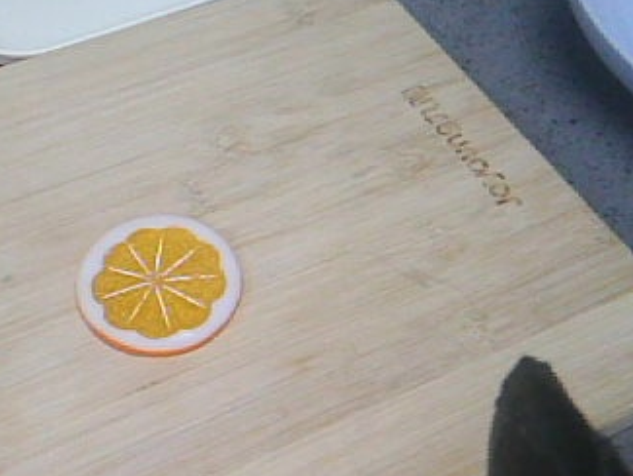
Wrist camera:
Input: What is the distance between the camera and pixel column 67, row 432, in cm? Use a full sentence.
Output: The depth of pixel column 67, row 432 is 29.3 cm.
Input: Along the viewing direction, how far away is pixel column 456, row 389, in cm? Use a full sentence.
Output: In this image, the depth of pixel column 456, row 389 is roughly 31.6 cm.
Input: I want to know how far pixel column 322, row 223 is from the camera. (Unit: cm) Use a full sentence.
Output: Pixel column 322, row 223 lies at roughly 35.3 cm from the camera.
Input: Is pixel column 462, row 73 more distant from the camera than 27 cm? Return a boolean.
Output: true
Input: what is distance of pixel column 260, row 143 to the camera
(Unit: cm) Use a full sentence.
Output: The distance from the camera to pixel column 260, row 143 is 37.6 cm.
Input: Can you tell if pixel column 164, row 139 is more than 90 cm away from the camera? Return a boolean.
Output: false
